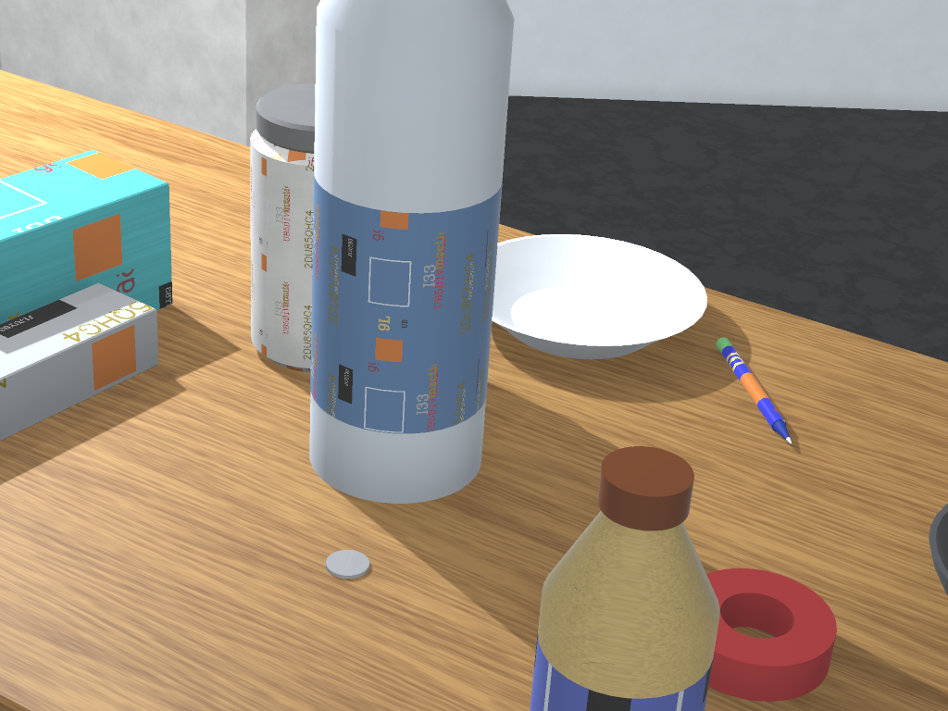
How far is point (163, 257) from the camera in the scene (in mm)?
965

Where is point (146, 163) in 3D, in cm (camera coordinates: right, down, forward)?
(-22.9, -13.5, 116.9)

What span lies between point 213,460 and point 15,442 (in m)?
0.101

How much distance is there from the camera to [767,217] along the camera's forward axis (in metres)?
3.174

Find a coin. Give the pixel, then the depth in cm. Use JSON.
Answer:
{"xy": [347, 564], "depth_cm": 76.7}

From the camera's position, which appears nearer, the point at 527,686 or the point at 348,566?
the point at 527,686

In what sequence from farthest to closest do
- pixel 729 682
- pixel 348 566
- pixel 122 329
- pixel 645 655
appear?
1. pixel 122 329
2. pixel 348 566
3. pixel 729 682
4. pixel 645 655

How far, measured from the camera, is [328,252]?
2.526 ft

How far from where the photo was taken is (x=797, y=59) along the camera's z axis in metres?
3.678

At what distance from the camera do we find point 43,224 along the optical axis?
88.9cm

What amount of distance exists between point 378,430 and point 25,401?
7.45 inches

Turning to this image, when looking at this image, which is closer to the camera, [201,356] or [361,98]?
[361,98]

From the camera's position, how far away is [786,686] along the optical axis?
0.700m

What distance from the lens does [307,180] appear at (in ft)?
2.831

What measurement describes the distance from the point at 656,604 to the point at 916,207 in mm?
2862

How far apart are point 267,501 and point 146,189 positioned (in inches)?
8.78

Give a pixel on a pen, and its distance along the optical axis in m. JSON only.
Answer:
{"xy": [753, 388], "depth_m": 0.924}

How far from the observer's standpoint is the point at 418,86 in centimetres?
71.4

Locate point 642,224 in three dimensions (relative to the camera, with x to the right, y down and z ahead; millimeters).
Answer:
(313, -244, 3108)
